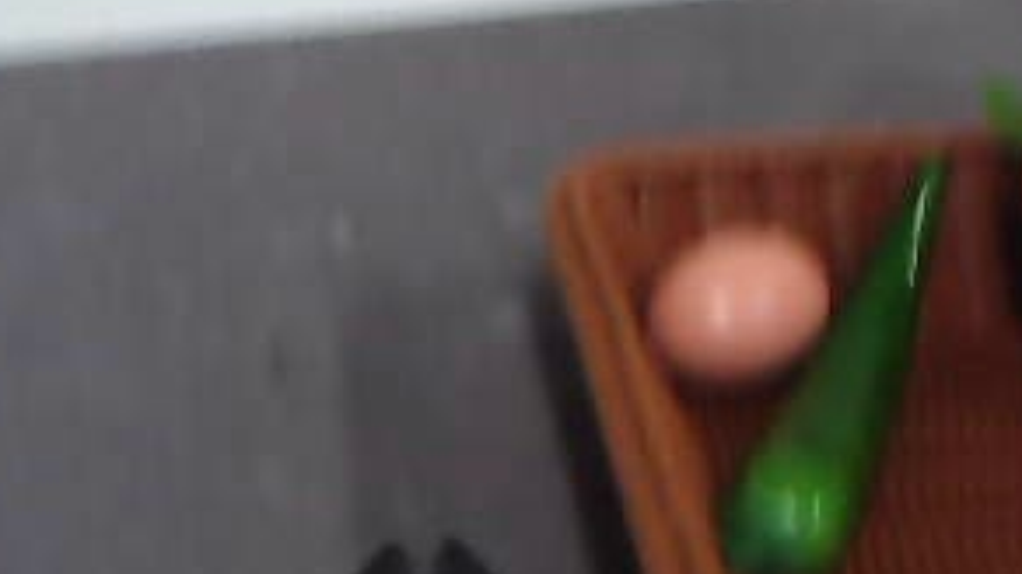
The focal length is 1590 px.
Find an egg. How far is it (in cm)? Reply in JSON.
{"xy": [736, 309], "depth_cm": 44.7}
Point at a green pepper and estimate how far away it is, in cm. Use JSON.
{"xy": [792, 516], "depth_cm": 37.4}
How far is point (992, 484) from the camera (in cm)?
42.7
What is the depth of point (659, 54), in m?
0.719
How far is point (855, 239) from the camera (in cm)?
49.4
